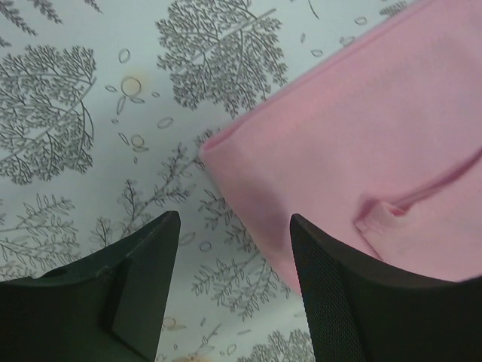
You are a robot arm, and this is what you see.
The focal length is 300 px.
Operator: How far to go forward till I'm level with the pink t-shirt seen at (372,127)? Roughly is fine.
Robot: 4cm.
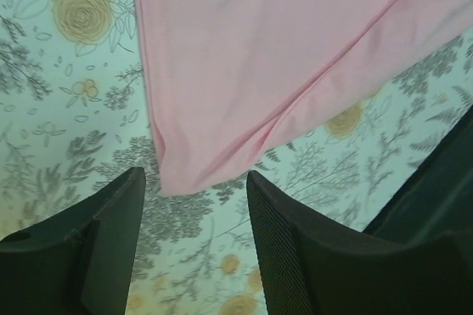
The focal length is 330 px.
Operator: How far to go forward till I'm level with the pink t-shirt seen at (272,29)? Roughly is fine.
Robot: 16cm.
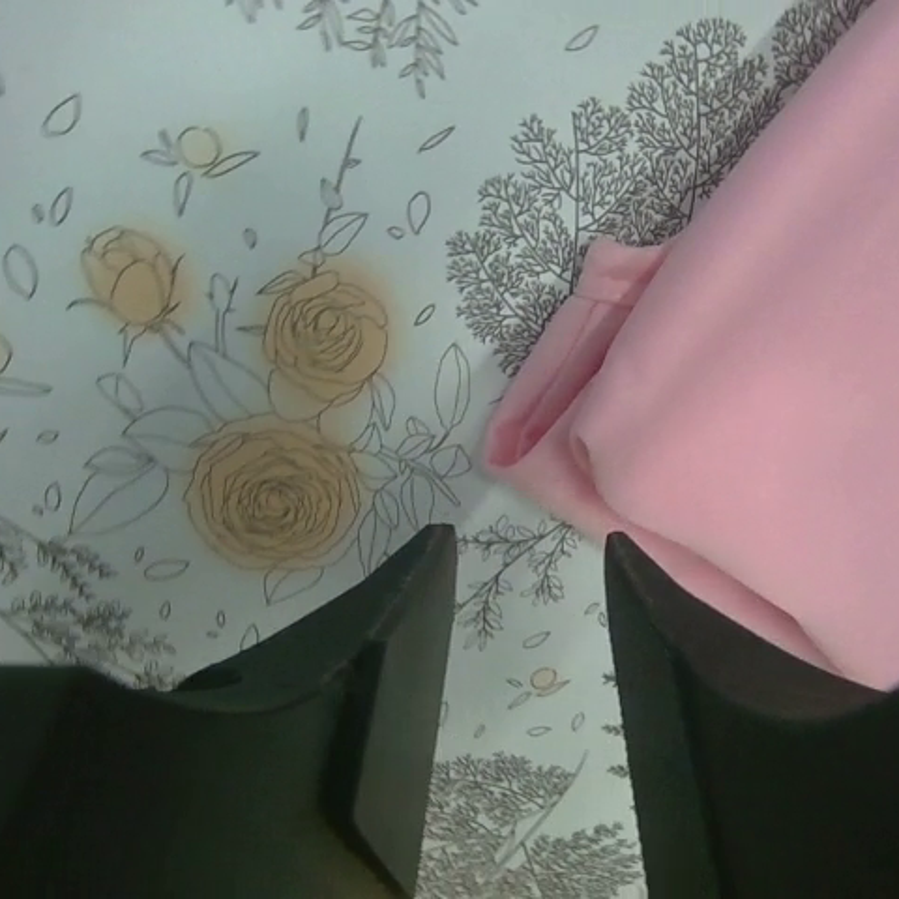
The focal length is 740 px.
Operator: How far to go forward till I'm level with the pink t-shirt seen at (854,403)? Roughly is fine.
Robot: 4cm.
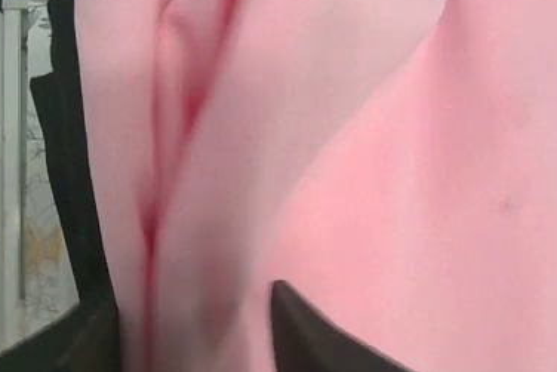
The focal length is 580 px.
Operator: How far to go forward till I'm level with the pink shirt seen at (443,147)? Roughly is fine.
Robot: 6cm.
